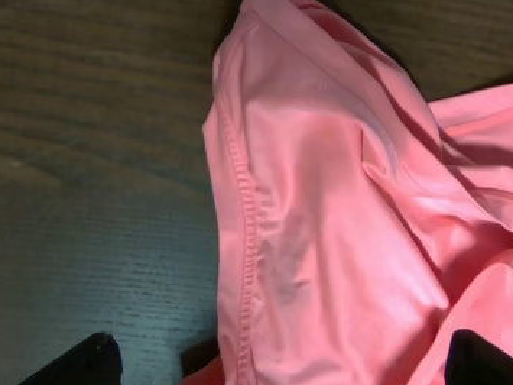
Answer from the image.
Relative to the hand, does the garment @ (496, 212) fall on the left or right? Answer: For the garment @ (496, 212), it's right.
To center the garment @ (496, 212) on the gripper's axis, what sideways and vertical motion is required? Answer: You'd move 0.12 metres right and 0.05 metres down.
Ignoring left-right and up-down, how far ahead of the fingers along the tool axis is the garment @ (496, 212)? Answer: 0.15 metres or so.
